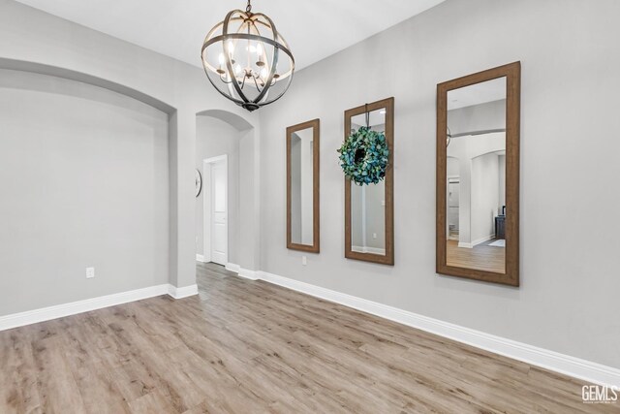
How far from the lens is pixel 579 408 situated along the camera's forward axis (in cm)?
190

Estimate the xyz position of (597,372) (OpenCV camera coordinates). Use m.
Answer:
(2.10, 1.21, 2.15)

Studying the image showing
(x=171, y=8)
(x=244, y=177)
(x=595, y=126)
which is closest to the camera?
(x=595, y=126)

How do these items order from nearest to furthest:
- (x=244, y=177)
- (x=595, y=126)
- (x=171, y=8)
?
(x=595, y=126)
(x=171, y=8)
(x=244, y=177)

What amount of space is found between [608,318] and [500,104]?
183cm

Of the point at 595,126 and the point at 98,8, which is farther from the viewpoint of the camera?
the point at 98,8

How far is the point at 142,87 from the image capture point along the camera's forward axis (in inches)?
149

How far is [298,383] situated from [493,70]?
3060 millimetres

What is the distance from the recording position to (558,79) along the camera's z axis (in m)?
2.31

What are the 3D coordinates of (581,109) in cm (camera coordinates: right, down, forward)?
(206, -74, 223)

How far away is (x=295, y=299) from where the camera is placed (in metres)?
4.02

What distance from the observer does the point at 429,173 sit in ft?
9.95

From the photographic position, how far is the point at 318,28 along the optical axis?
133 inches

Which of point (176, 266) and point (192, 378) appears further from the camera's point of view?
point (176, 266)

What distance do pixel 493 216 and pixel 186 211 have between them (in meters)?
3.76

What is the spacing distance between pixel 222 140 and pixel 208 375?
4555 mm

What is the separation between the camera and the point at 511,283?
2.49 m

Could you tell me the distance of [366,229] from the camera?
141 inches

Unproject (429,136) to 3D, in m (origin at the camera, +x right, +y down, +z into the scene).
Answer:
(1.23, -0.73, 3.03)

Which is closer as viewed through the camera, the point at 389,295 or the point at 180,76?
the point at 389,295

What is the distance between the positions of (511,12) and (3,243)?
541cm

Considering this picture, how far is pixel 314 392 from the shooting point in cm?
207

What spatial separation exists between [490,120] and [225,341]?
10.5 feet
